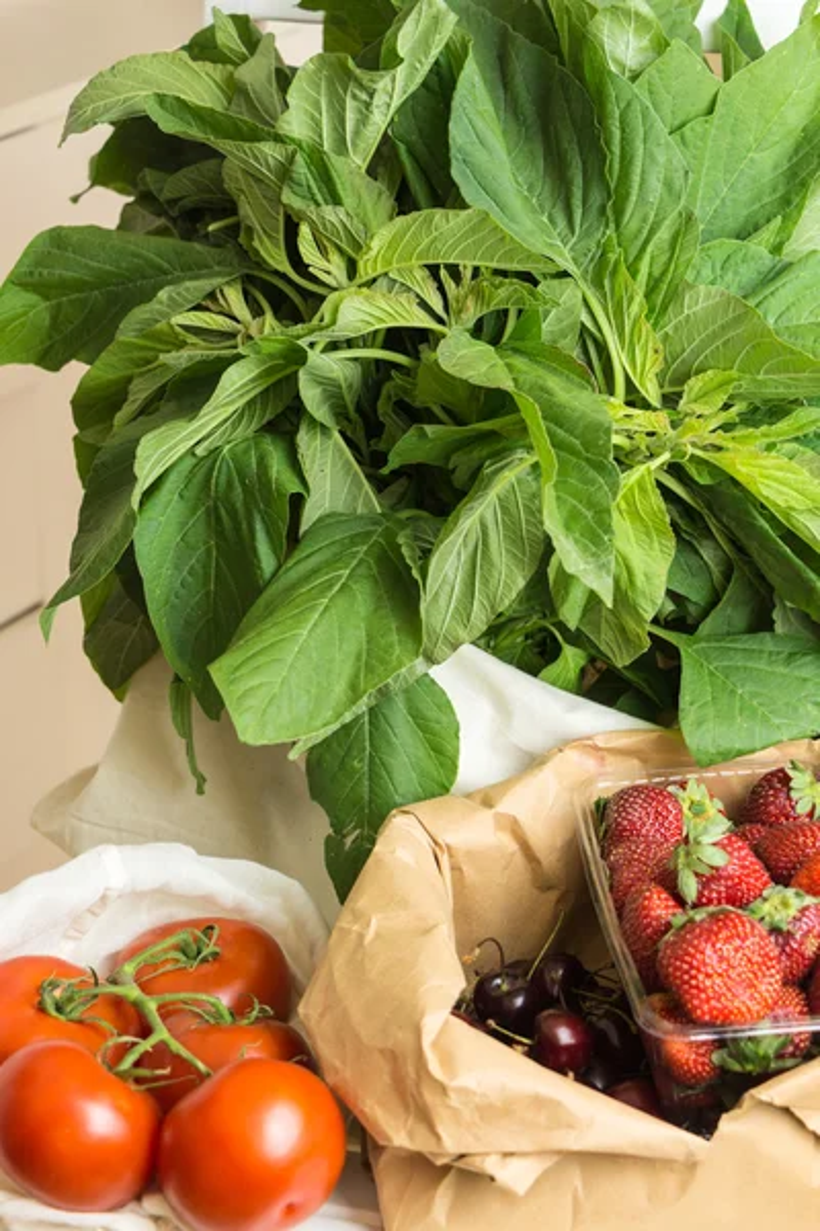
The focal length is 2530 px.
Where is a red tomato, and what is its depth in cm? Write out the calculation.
Pixel: (224, 971)
Edge pixels: (124, 950), (290, 977)
Size in pixels = sqrt((290 - 124)^2 + (977 - 950)^2) = 168 px
Actual size: about 6.8 cm
Depth = focal length * actual size / size in pixels = 2530 * 6.8 / 168 = 102.4 cm
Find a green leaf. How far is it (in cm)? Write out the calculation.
Pixel: (214, 550)
Edge pixels: (177, 673), (247, 440)
Size in pixels = sqrt((247 - 177)^2 + (673 - 440)^2) = 243 px
Actual size: about 10.1 cm
Depth = focal length * actual size / size in pixels = 2530 * 10.1 / 243 = 105.2 cm
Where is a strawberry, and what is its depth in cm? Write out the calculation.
Pixel: (720, 967)
Edge pixels: (673, 930), (773, 1006)
Size in pixels = sqrt((773 - 673)^2 + (1006 - 930)^2) = 126 px
Actual size: about 4.6 cm
Depth = focal length * actual size / size in pixels = 2530 * 4.6 / 126 = 92.4 cm
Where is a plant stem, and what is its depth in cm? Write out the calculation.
Pixel: (609, 343)
Edge pixels: (583, 284), (626, 399)
Size in pixels = sqrt((626 - 583)^2 + (399 - 284)^2) = 123 px
Actual size: about 5.1 cm
Depth = focal length * actual size / size in pixels = 2530 * 5.1 / 123 = 104.9 cm
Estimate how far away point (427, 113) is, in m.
1.078
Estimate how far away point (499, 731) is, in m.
1.089
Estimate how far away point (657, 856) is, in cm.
99.7
